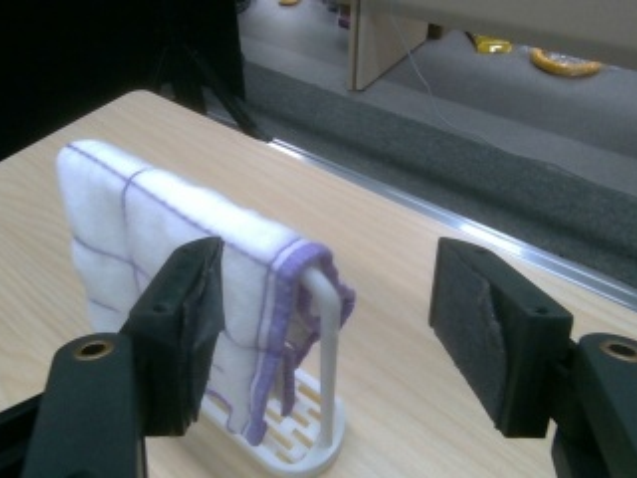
In this picture, how far from the camera is the white plastic rack at 305,439 in mm? Reply in plain English. -> The white plastic rack at 305,439 sits about 288 millimeters away.
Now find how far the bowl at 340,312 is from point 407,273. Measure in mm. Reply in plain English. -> No bowl in view, so I can't say.
